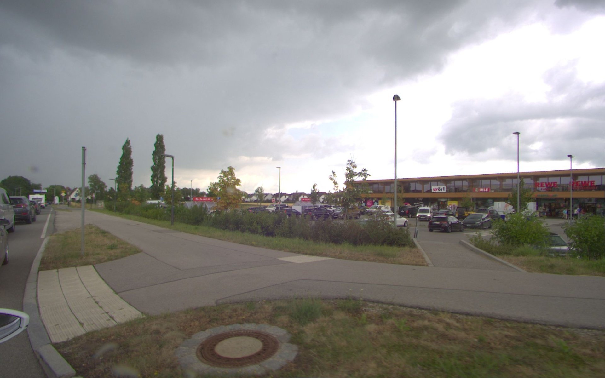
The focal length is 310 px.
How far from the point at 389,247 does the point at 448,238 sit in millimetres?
15612

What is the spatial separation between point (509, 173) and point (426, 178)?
1721 cm

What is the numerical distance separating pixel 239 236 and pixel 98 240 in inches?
187

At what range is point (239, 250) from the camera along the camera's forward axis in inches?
353

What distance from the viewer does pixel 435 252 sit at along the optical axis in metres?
9.90

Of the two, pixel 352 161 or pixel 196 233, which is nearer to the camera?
pixel 196 233

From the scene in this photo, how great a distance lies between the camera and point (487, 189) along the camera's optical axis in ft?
191

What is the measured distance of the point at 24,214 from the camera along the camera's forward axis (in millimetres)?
17969

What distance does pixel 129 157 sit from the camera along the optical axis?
71194 millimetres

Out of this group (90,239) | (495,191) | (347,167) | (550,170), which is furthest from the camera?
(495,191)

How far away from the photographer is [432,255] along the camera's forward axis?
8876 millimetres

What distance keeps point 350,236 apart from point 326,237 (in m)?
1.25

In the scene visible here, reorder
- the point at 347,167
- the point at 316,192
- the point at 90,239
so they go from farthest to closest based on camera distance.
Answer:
the point at 316,192 → the point at 347,167 → the point at 90,239

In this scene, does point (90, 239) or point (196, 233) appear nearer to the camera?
point (90, 239)

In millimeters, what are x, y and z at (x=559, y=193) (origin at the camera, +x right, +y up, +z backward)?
(41475, 212, -49989)

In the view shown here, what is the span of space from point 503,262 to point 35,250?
12565 millimetres

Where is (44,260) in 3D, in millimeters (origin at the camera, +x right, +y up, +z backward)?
(-5786, -1424, -6935)

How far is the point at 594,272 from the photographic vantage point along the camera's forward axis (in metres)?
6.31

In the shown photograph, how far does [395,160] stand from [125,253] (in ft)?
45.7

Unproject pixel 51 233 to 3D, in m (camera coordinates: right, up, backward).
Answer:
(-10.28, -1.53, -12.66)

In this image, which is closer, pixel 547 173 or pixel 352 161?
pixel 352 161

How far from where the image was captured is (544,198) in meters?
54.9

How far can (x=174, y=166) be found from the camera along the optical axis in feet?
59.5
